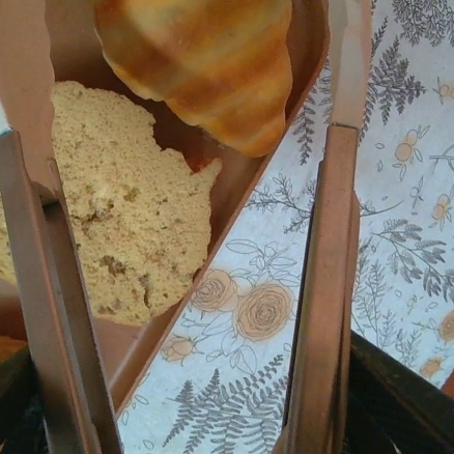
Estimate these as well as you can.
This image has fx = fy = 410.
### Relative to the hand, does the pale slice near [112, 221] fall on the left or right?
From what I can see, left.

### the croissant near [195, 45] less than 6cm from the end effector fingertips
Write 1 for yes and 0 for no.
0

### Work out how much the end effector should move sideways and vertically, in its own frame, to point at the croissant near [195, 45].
Shift 0.1cm right and 6.1cm up.

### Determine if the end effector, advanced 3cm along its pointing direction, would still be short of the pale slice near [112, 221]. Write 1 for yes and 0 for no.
1

